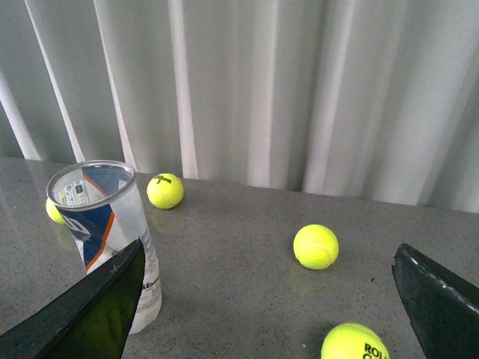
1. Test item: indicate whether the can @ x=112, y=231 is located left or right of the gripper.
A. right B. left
B. left
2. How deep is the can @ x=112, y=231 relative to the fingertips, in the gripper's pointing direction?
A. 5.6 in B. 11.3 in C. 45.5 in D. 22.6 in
A. 5.6 in
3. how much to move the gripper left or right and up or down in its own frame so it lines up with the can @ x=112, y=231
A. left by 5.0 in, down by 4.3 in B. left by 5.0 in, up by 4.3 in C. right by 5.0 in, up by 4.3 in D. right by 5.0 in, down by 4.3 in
A. left by 5.0 in, down by 4.3 in
